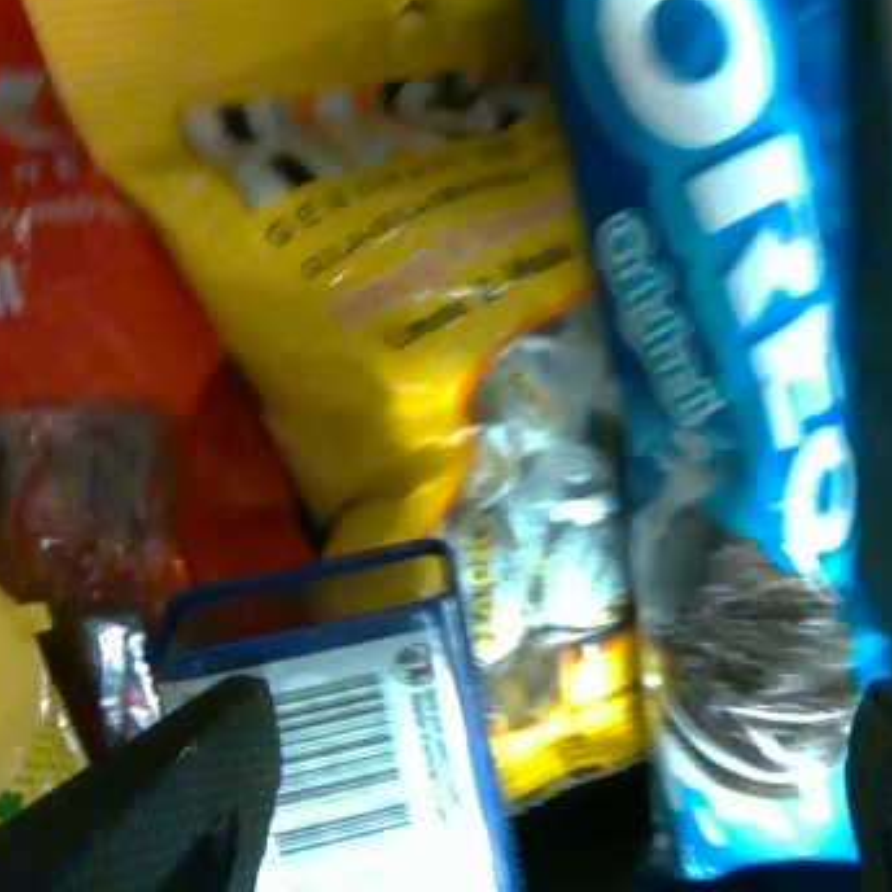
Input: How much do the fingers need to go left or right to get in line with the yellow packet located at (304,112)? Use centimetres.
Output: 3.7 centimetres to the left
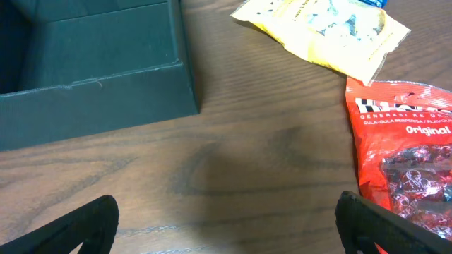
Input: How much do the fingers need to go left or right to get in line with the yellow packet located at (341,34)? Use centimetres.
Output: 12.0 centimetres to the right
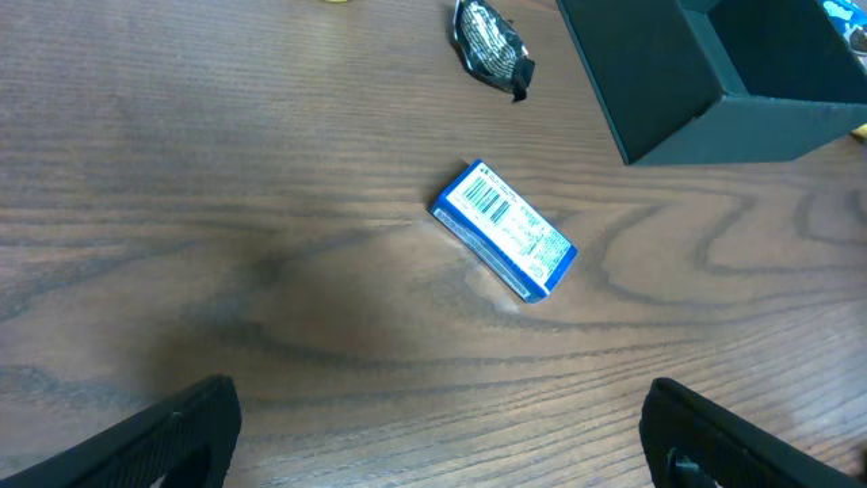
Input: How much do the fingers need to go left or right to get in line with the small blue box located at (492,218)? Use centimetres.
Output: 2.9 centimetres to the right
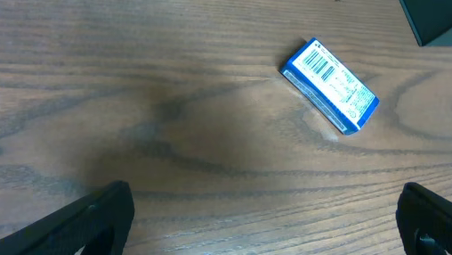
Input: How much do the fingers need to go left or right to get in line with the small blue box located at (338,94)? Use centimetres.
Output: 5.9 centimetres to the right
